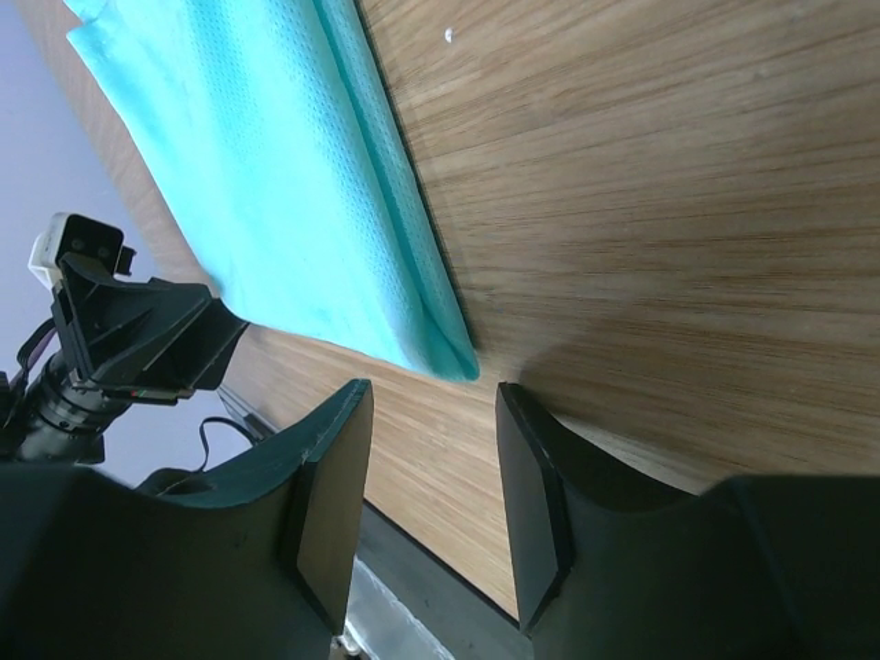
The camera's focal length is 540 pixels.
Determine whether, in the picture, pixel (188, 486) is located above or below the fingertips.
Below

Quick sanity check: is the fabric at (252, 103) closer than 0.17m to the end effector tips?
Yes

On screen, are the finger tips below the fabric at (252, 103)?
Yes

